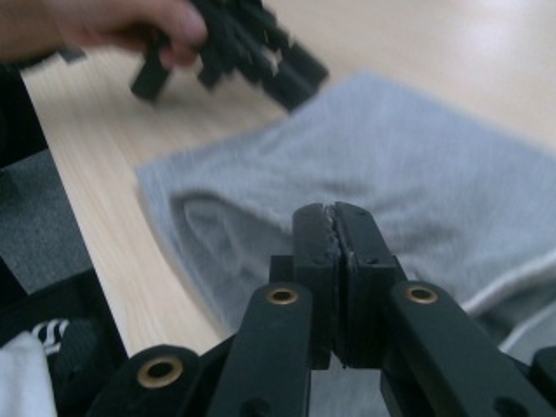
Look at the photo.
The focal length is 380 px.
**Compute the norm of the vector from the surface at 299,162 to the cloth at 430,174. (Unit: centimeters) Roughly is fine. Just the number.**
8

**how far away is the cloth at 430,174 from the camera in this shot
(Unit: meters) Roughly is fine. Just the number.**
0.23

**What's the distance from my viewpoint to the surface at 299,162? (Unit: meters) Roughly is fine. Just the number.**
0.25

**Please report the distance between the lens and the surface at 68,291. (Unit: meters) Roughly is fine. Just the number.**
0.39

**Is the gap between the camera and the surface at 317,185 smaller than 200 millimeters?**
no

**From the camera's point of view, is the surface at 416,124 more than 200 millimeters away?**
yes

